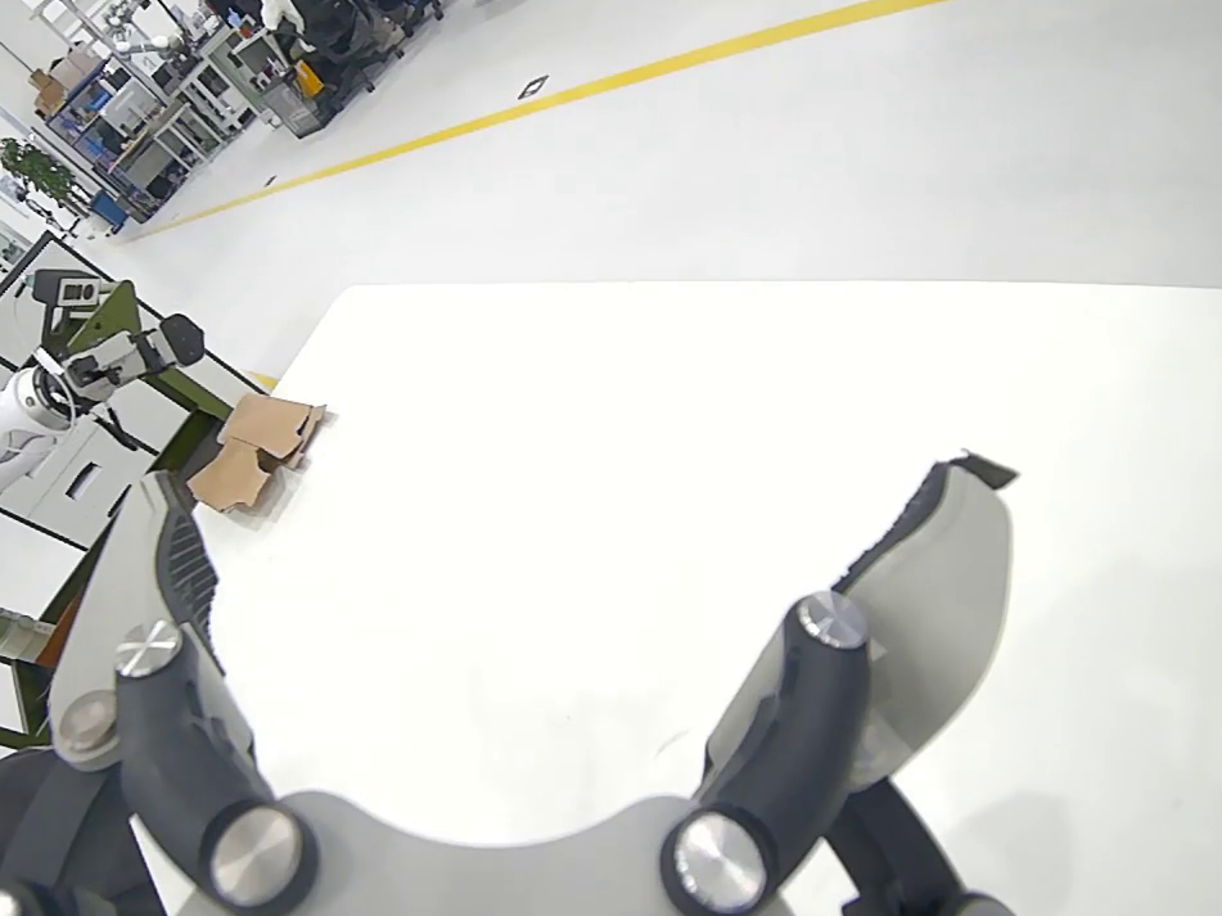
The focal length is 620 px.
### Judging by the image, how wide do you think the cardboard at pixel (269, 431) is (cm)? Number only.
14.2

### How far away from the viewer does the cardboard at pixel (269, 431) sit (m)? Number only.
0.695

